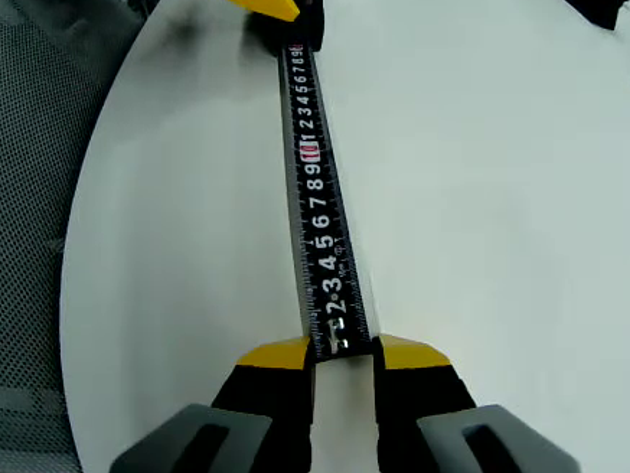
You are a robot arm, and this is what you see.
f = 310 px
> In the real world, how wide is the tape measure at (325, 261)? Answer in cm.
about 2.5cm
